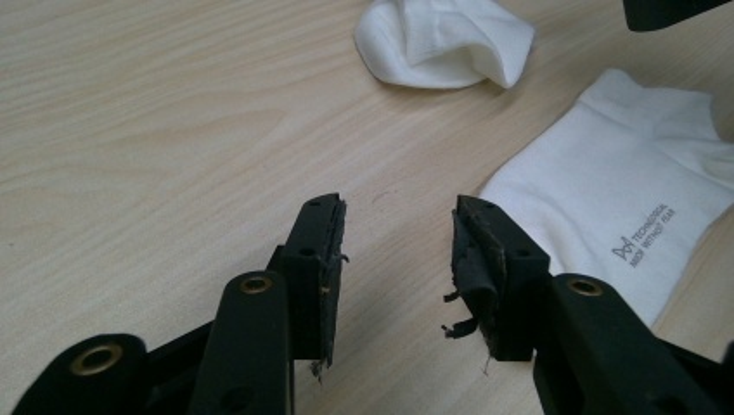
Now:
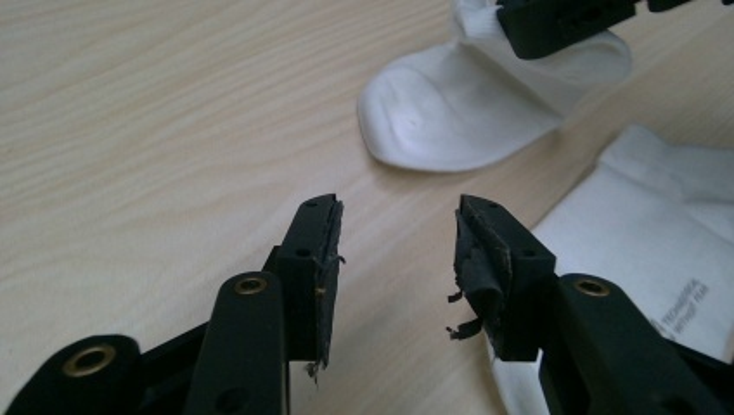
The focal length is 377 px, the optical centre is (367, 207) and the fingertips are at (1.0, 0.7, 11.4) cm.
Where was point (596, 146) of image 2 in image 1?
[576, 85]
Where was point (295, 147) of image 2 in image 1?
[290, 78]
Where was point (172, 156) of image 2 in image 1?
[166, 82]
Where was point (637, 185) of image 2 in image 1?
[612, 123]
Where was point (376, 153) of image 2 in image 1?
[382, 77]
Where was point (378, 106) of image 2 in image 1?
[380, 36]
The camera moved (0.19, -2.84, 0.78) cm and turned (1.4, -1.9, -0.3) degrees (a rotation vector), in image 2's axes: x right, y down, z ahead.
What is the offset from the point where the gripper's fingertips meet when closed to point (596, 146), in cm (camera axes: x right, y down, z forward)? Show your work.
Same point in image 1: (576, 85)
Lens distortion: small
With the camera's turn undone = (576, 85) rotated by (-1.4, 1.9, 0.3) degrees = (592, 94)
Disparity in y = 94 - 146 = -52 px
Pixels from centre = 94 - 207 = -113 px
Depth = (focal length * move down - pixels from centre * move ahead) / disparity = (377 * (-2.84) - (-113) * 0.78) / (-52) = (-1070.68 - (-88.14)) / (-52) = -982.54 / (-52) = 18.9 cm
Right of the camera = (x - centre x) * depth / focal length = (596 - 367) * 18.9 / 377 = 11.5 cm
Down from the camera = (y - centre y) * depth / focal length = (146 - 207) * 18.9 / 377 = -3.1 cm
From the fingertips = (right, down, depth) - fingertips = (11.5, -3.1, 18.9) - (1.0, 0.7, 11.4) = (10.5, -3.8, 7.5) cm
Between the fingers? no
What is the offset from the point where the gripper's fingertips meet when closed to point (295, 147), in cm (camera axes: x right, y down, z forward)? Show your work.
Same point in image 1: (290, 78)
Lens distortion: small
With the camera's turn undone = (290, 78) rotated by (-1.4, 1.9, 0.3) degrees = (304, 89)
Disparity in y = 89 - 147 = -58 px
Pixels from centre = 89 - 207 = -118 px
Depth = (focal length * move down - pixels from centre * move ahead) / disparity = (377 * (-2.84) - (-118) * 0.78) / (-58) = (-1070.68 - (-92.04)) / (-58) = -978.64 / (-58) = 16.9 cm
Right of the camera = (x - centre x) * depth / focal length = (295 - 367) * 16.9 / 377 = -3.2 cm
Down from the camera = (y - centre y) * depth / focal length = (147 - 207) * 16.9 / 377 = -2.7 cm
From the fingertips = (right, down, depth) - fingertips = (-3.2, -2.7, 16.9) - (1.0, 0.7, 11.4) = (-4.2, -3.4, 5.5) cm
Between the fingers? no
